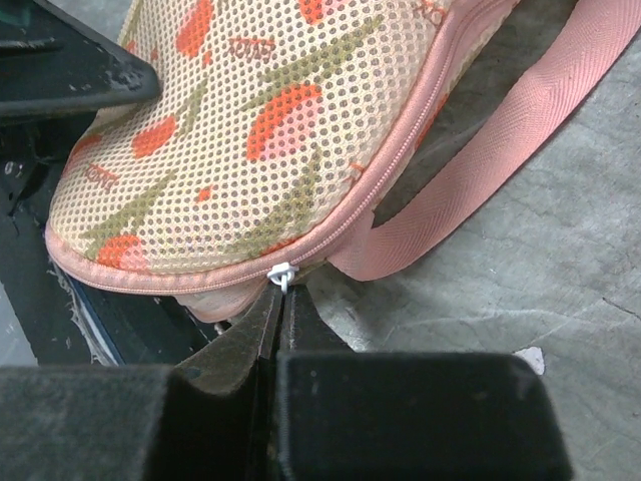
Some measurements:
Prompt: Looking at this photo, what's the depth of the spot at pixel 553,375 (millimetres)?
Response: around 135 millimetres

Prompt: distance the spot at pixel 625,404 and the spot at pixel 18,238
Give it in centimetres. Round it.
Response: around 36 centimetres

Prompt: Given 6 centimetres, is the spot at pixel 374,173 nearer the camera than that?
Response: nope

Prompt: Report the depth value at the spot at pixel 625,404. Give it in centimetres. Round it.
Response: around 12 centimetres

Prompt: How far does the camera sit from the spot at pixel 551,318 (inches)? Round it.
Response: around 5 inches

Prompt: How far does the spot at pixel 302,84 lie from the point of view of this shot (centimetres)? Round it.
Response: around 13 centimetres

